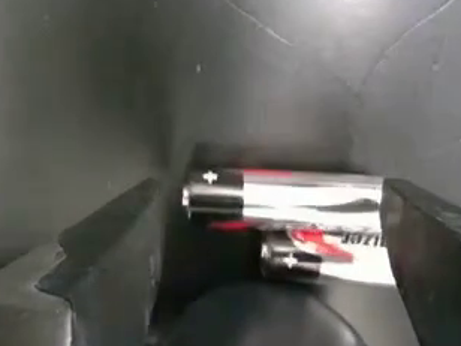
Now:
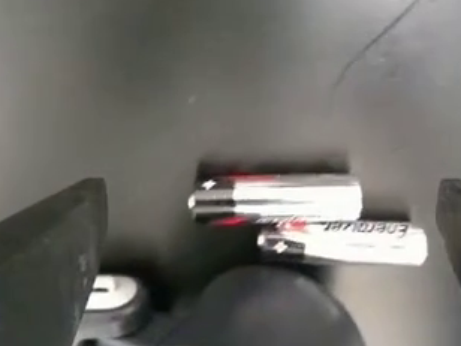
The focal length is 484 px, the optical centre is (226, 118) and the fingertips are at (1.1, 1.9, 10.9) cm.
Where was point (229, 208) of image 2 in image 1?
[234, 209]
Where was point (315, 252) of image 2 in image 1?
[330, 270]
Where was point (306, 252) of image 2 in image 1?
[321, 269]
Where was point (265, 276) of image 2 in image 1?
[267, 297]
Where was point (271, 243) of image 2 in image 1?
[279, 255]
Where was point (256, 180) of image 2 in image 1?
[267, 177]
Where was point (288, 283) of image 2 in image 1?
[297, 307]
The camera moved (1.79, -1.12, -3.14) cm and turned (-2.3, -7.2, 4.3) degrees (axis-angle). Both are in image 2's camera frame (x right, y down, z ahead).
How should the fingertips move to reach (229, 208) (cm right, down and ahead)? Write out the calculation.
Match in image 1: (234, 209)
Lens distortion: small
Without the rotation = (234, 209) rotated by (2.3, 7.2, -4.3) degrees = (301, 187)
Shift in x = 301 - 229 = 72 px
Pixels from centre = 301 - 226 = 75 px
Depth = (focal length * move right - pixels from centre * move ahead) / shift = (484 * 1.79 - 75 * (-3.14)) / 72 = (866.36 - (-235.5)) / 72 = 1101.86 / 72 = 15.3 cm
Right of the camera = (x - centre x) * depth / focal length = (229 - 226) * 15.3 / 484 = 0.1 cm
Down from the camera = (y - centre y) * depth / focal length = (208 - 118) * 15.3 / 484 = 2.8 cm
Offset = (right, down, depth) - fingertips = (0.1, 2.8, 15.3) - (1.1, 1.9, 10.9) = (-1.0, 0.9, 4.4) cm
Between the fingers? no
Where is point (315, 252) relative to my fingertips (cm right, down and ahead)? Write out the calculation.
Match in image 1: (330, 270)
Lens distortion: small
Without the rotation = (330, 270) rotated by (2.3, 7.2, -4.3) degrees = (405, 243)
Shift in x = 405 - 315 = 90 px
Pixels from centre = 405 - 226 = 179 px
Depth = (focal length * move right - pixels from centre * move ahead) / shift = (484 * 1.79 - 179 * (-3.14)) / 90 = (866.36 - (-562.06)) / 90 = 1428.42 / 90 = 15.9 cm
Right of the camera = (x - centre x) * depth / focal length = (315 - 226) * 15.9 / 484 = 2.9 cm
Down from the camera = (y - centre y) * depth / focal length = (252 - 118) * 15.9 / 484 = 4.4 cm
Offset = (right, down, depth) - fingertips = (2.9, 4.4, 15.9) - (1.1, 1.9, 10.9) = (1.8, 2.5, 5.0) cm
Between the fingers? no
